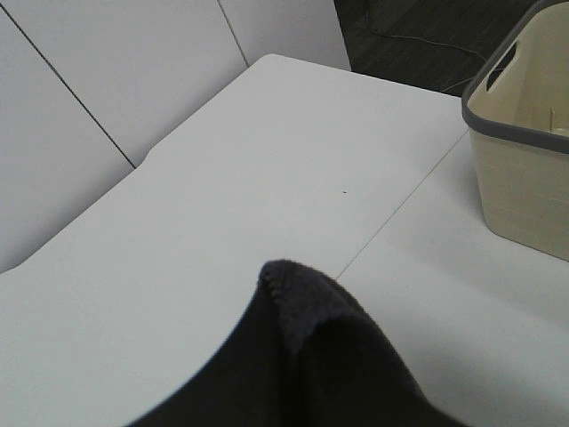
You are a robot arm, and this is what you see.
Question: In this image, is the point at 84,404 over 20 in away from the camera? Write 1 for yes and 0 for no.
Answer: 1

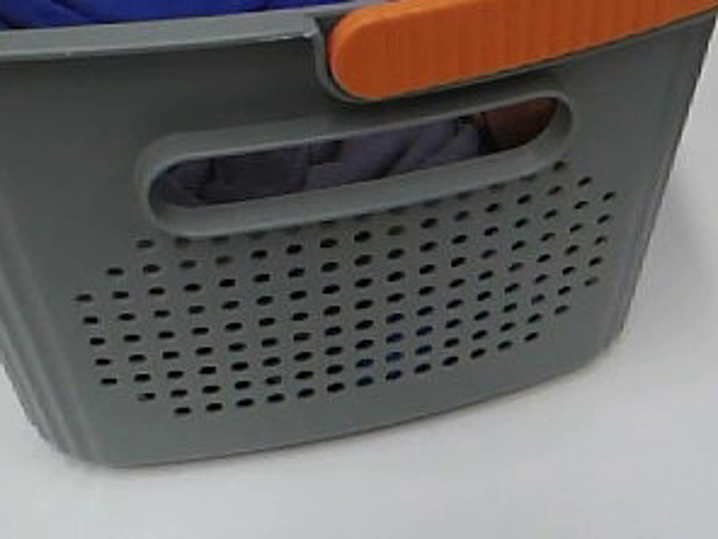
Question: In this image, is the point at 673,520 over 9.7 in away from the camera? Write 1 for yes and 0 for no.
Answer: 1

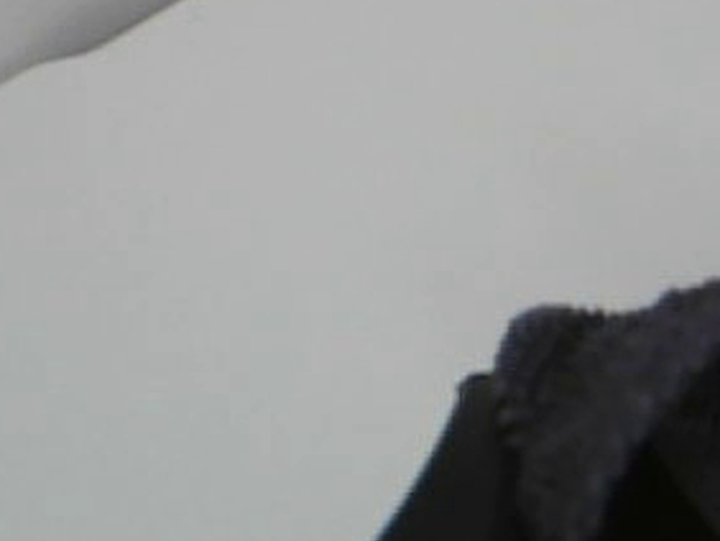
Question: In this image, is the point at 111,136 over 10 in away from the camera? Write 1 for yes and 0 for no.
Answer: 1

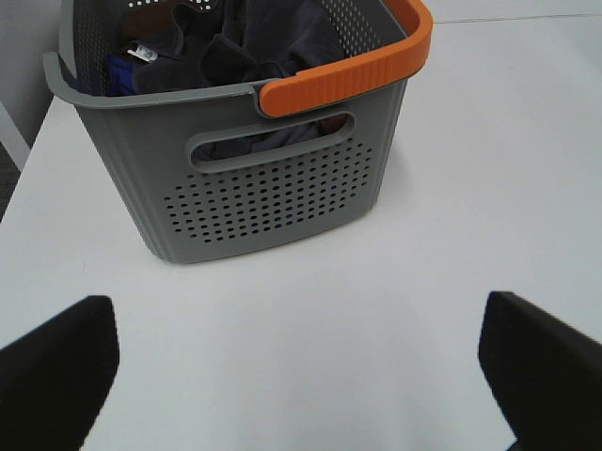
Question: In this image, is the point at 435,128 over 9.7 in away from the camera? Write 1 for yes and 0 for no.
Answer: 1

